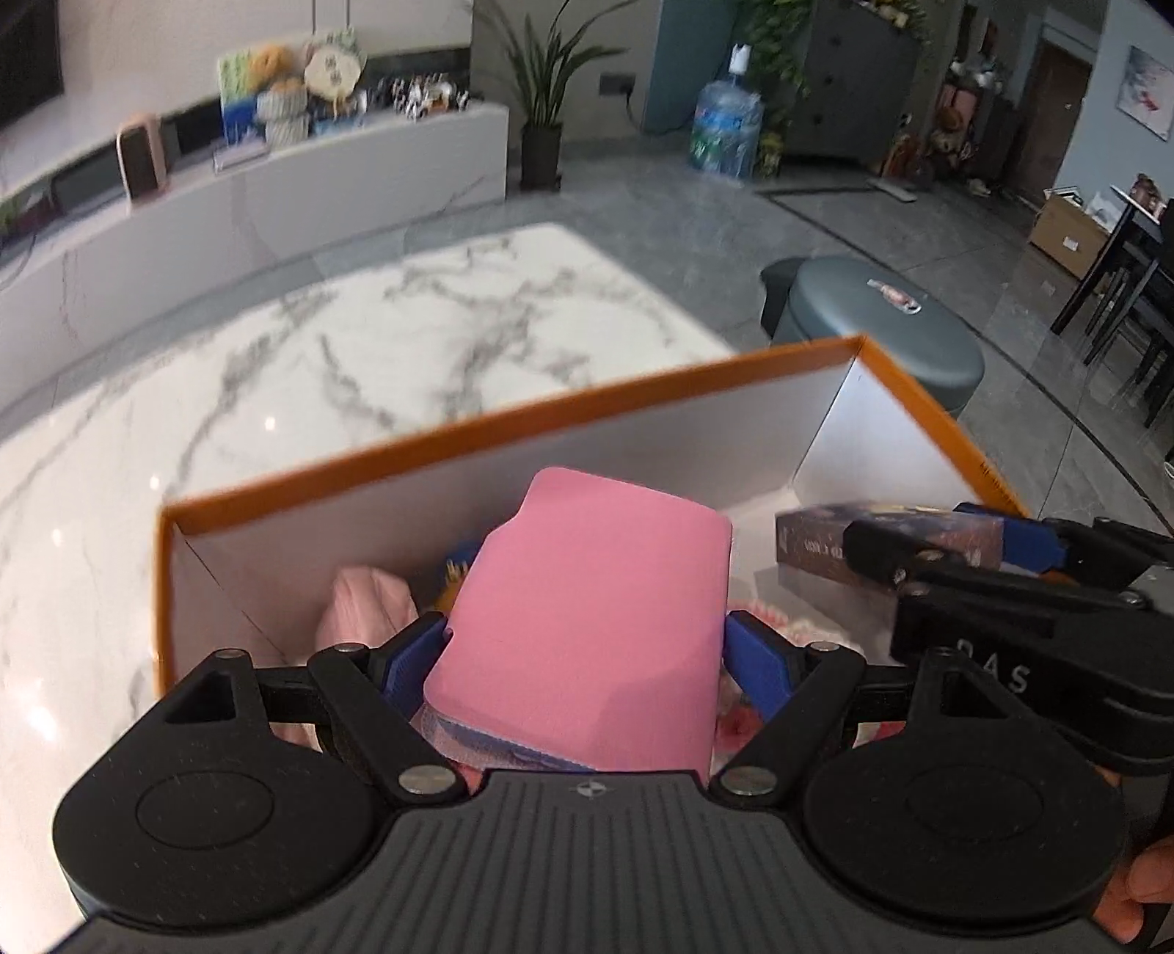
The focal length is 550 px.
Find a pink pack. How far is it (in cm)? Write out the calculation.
Position in the image: (588, 614)
Endpoints: (455, 603), (721, 639)
Size in pixels = √((721 - 455)² + (639 - 603)²) = 268 px
Actual size ≈ 6.7 cm
Depth = focal length · actual size / size in pixels = 550 · 6.7 / 268 = 13.8 cm
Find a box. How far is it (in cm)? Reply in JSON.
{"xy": [760, 435], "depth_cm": 23.6}
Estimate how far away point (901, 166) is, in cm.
242.6
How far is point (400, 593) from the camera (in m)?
0.167
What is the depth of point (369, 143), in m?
1.059
